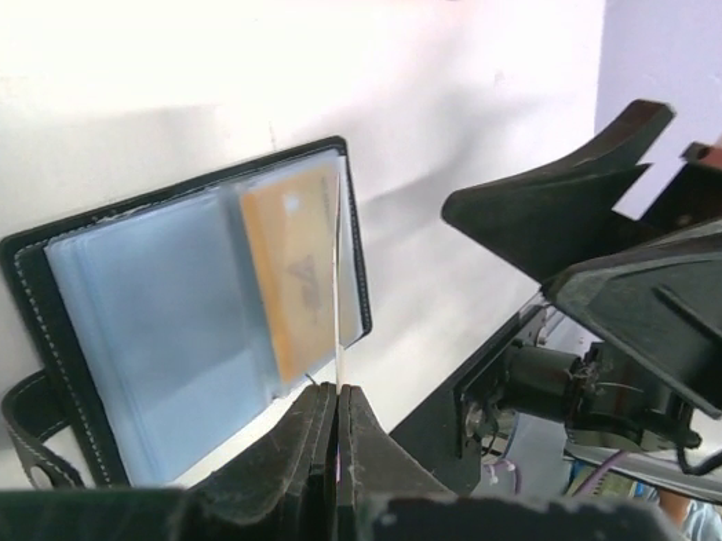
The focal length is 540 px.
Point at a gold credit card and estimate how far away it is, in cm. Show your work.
Position in the image: (291, 212)
Endpoints: (289, 175), (289, 383)
Size in the image = 383 − 175 = 208 px
True size ≈ 9.2 cm
Depth = focal length × true size ÷ size in the image = 540 × 9.2 ÷ 208 = 23.9 cm
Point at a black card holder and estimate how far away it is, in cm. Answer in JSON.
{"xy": [55, 398], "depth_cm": 16.8}
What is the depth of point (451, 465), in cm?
44.1
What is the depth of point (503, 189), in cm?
24.1
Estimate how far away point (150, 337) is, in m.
0.19
